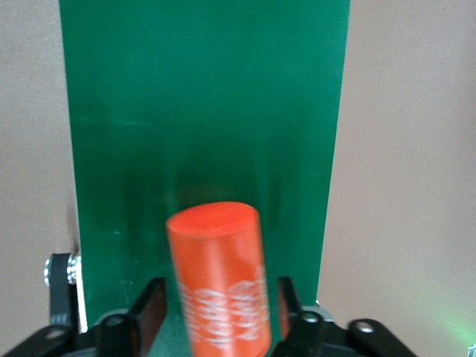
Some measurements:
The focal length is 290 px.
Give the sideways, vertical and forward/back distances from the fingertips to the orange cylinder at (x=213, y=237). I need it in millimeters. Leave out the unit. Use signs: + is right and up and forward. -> (-1, +40, -32)
